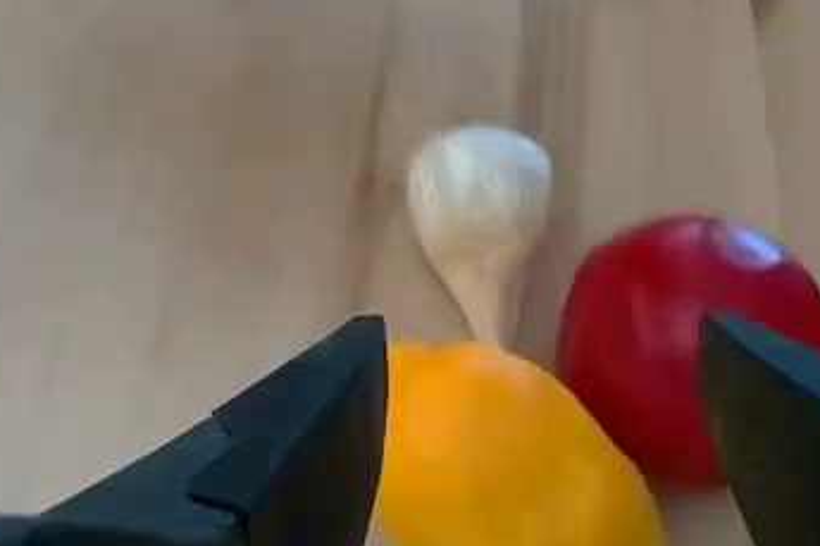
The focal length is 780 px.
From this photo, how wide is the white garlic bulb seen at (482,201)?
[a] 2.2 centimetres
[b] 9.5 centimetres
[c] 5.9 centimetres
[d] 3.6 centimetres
[d]

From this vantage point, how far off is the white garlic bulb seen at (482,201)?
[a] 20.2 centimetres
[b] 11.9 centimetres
[a]

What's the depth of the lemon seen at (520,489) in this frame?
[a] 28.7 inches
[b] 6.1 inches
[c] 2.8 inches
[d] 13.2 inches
[b]

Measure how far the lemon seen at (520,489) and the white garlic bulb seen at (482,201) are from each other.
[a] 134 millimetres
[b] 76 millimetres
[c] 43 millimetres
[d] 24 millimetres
[b]

